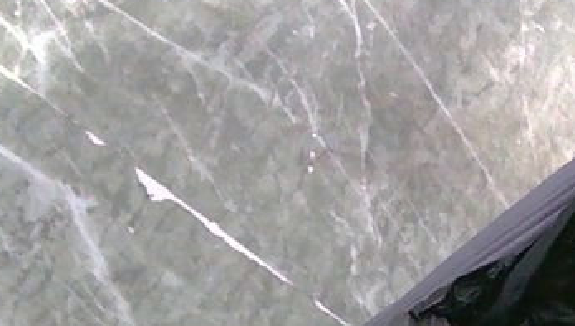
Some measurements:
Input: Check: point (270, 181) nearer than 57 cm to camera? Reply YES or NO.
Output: YES
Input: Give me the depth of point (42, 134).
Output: 38.6 cm
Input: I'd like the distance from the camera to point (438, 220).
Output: 45.8 cm
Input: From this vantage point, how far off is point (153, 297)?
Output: 36.7 cm
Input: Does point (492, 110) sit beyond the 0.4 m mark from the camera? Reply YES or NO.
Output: YES
